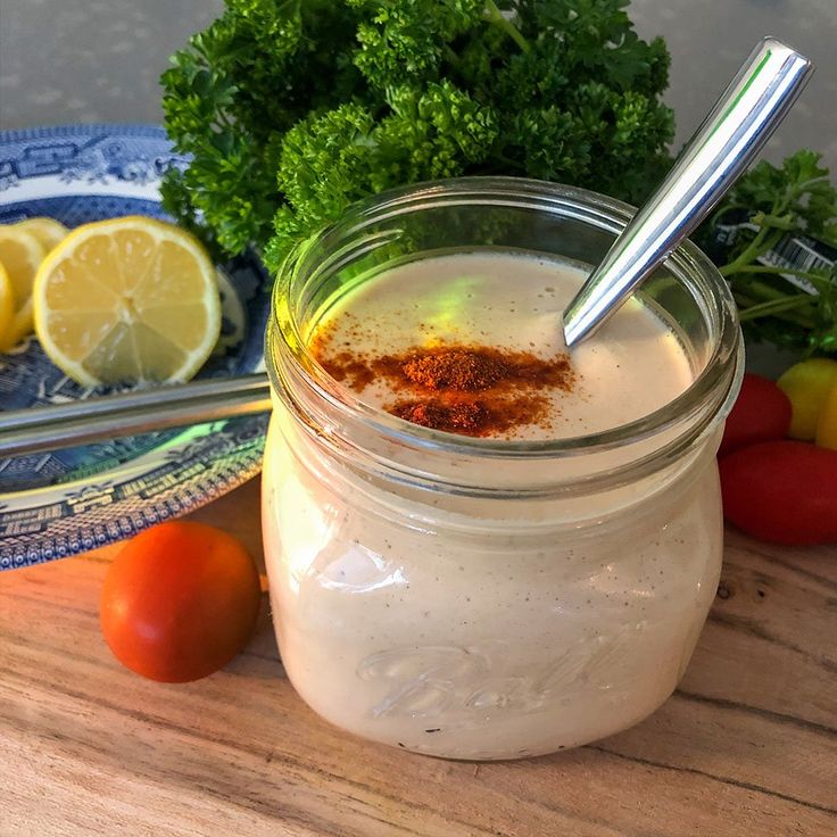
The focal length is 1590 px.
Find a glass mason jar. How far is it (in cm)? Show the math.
Position in the image: (490, 523)
Edges: (490, 177), (490, 755)
Size in pixels = 755 − 177 = 578 px
Physical size ≈ 11.2 cm
Distance from the camera = focal length × physical size / size in pixels = 1590 × 11.2 / 578 = 30.8 cm
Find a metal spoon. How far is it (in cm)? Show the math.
Position in the image: (694, 181)
Edges: (566, 342), (794, 51)
Size in pixels = √((794 − 566)² + (342 − 51)²) = 370 px
Physical size ≈ 6.8 cm
Distance from the camera = focal length × physical size / size in pixels = 1590 × 6.8 / 370 = 29.2 cm
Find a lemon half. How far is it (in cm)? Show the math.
Position in the image: (126, 303)
Edges: (33, 300), (220, 303)
Size in pixels = √((220 − 33)² + (303 − 300)²) = 187 px
Physical size ≈ 5.2 cm
Distance from the camera = focal length × physical size / size in pixels = 1590 × 5.2 / 187 = 44.2 cm
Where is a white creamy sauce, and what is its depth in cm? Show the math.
Position in the image: (505, 585)
Edges: (454, 755), (539, 260)
Size in pixels = √((539 − 454)² + (755 − 260)²) = 502 px
Physical size ≈ 9.9 cm
Distance from the camera = focal length × physical size / size in pixels = 1590 × 9.9 / 502 = 31.4 cm
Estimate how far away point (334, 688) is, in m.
0.327
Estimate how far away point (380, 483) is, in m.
0.294
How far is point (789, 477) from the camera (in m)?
0.382
